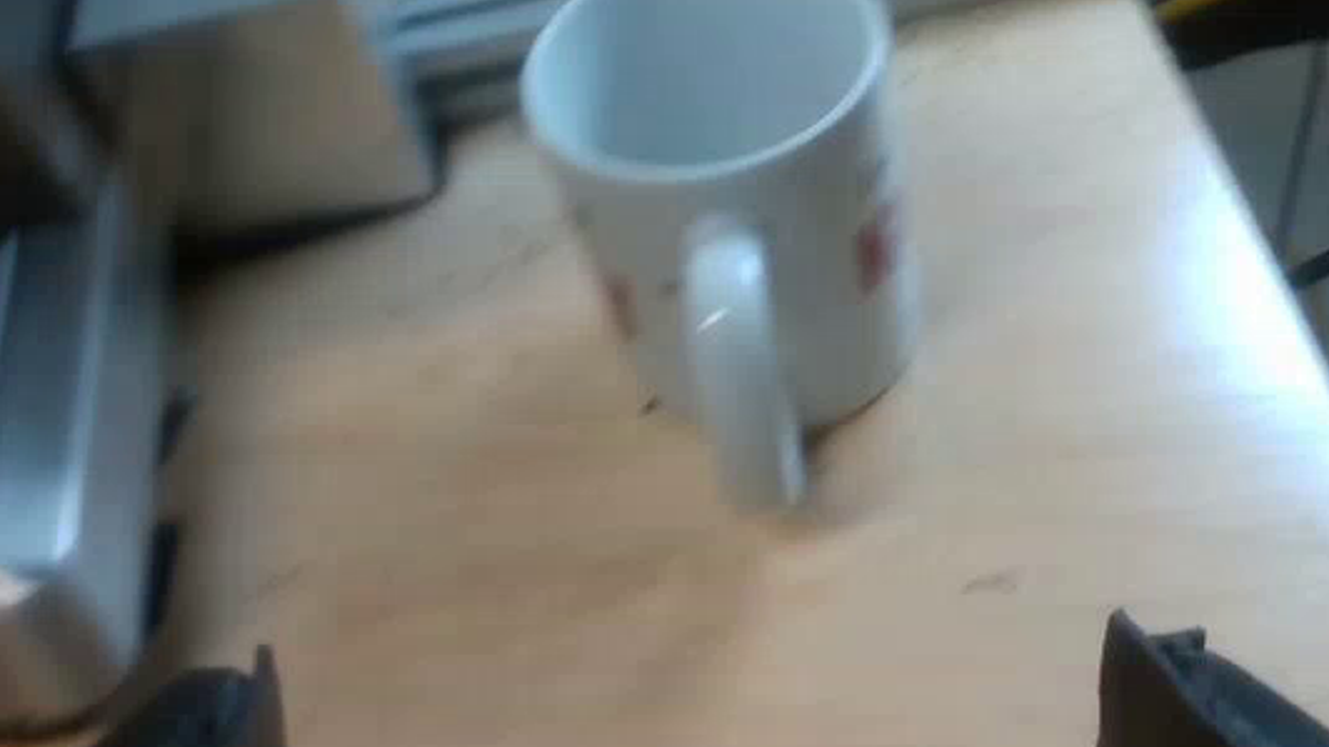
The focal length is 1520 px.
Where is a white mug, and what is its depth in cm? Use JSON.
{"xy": [733, 176], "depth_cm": 30.8}
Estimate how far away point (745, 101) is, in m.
0.379
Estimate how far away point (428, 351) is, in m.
0.424
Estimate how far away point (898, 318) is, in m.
0.372
